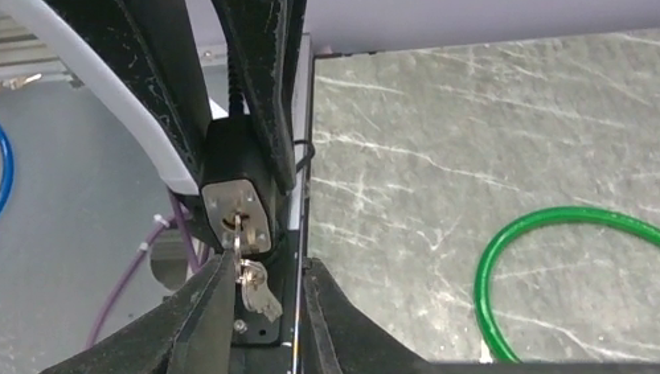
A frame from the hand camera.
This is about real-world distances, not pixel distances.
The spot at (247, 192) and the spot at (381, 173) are four hundred thirty-six millimetres apart.
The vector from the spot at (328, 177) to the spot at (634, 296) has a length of two hundred ninety-three millimetres.
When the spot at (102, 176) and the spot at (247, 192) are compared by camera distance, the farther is the spot at (102, 176).
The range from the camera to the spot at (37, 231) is five hundred ninety-four millimetres.
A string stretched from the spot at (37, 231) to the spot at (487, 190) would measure four hundred sixty-nine millimetres.
